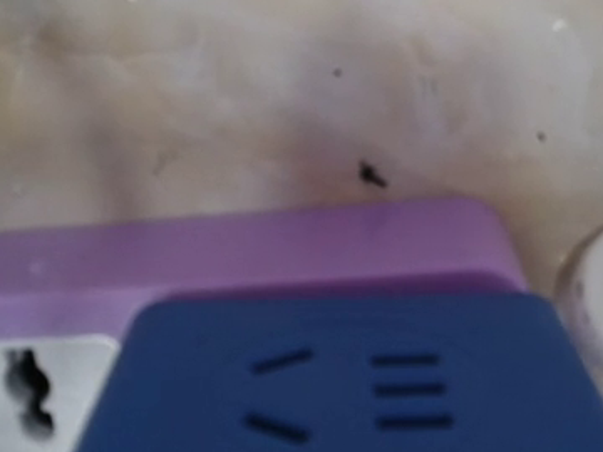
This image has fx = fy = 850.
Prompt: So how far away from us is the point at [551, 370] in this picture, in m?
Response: Its depth is about 0.091 meters.

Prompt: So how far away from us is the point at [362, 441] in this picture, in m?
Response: Its depth is about 0.081 meters.

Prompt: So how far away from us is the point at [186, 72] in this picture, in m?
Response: Its depth is about 0.146 meters.

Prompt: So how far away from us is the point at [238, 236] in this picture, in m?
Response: Its depth is about 0.143 meters.

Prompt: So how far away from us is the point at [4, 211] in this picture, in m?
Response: Its depth is about 0.157 meters.

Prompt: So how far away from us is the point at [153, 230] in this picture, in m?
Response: Its depth is about 0.150 meters.

